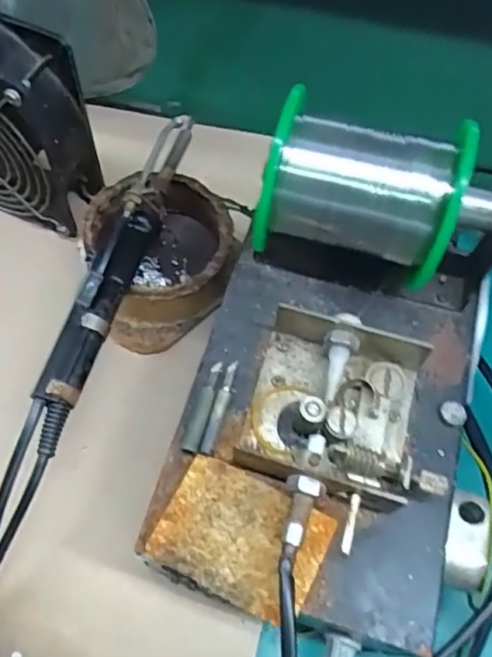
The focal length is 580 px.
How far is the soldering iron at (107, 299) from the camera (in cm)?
30.3
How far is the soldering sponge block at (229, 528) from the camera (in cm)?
21.9
